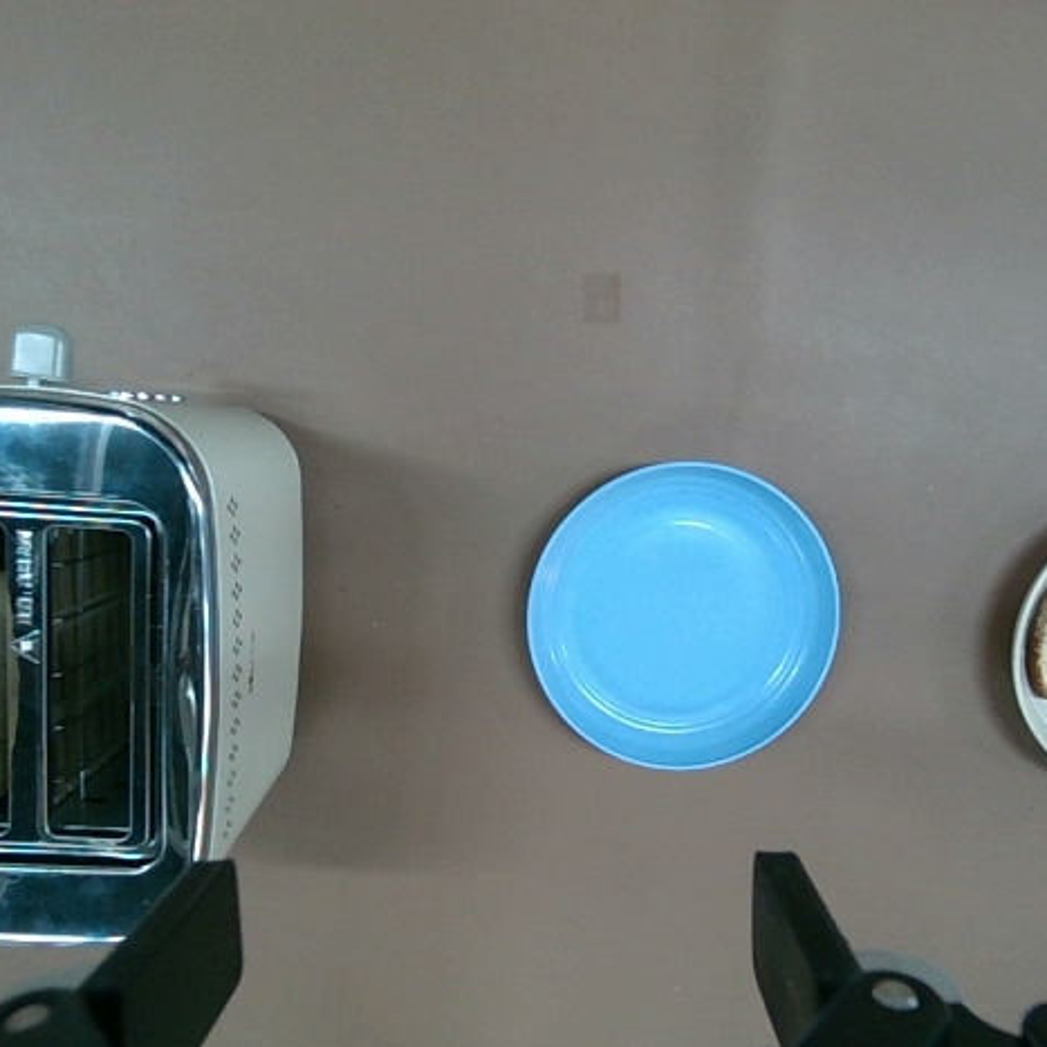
[request] To pick up the blue plate, how wide is it across?
[reply] I'd estimate 19.9 centimetres.
[request] What's the range from the camera to the toaster?
[reply] Approximately 36.2 centimetres.
